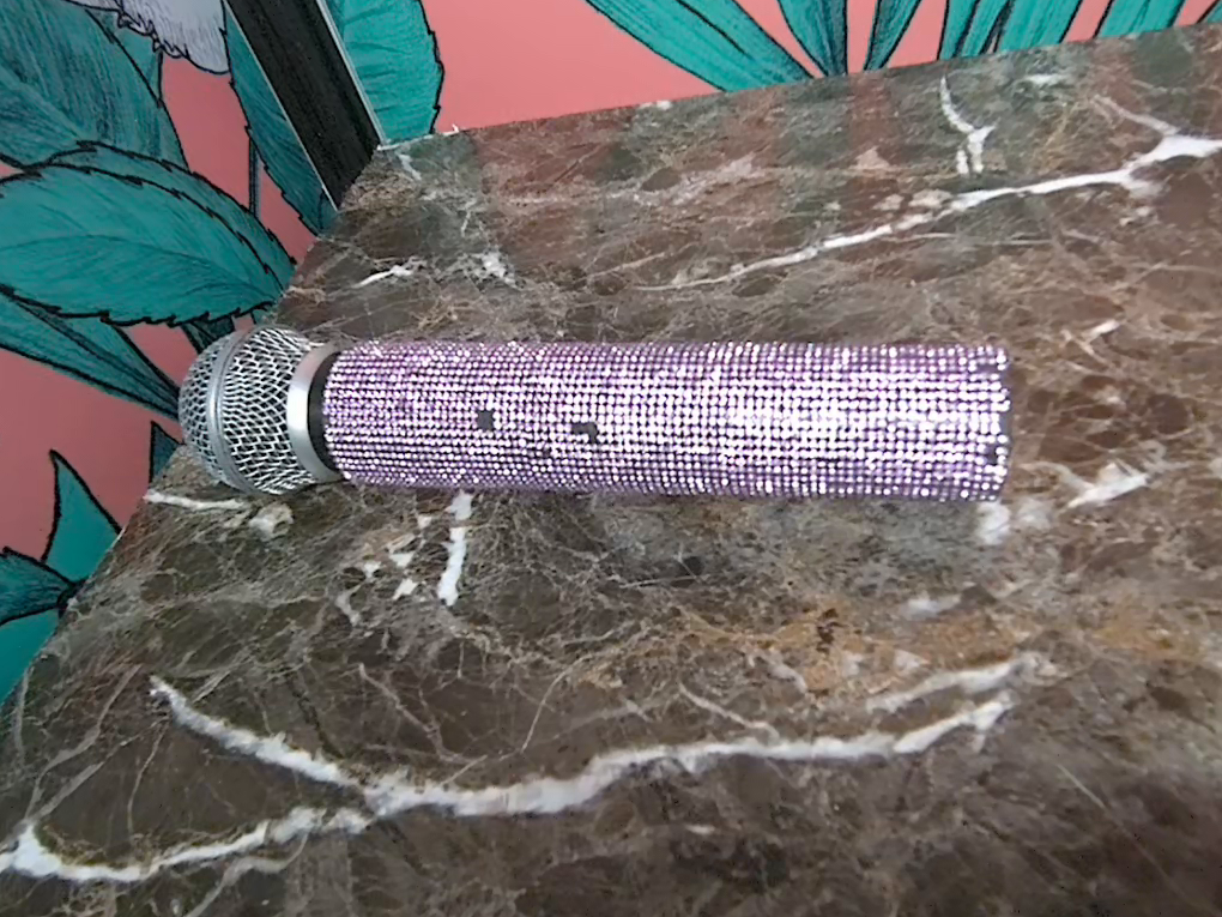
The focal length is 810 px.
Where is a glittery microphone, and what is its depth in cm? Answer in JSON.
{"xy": [882, 422], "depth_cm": 18.9}
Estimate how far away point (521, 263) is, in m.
0.324
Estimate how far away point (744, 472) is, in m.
0.202
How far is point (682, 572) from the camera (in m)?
0.209
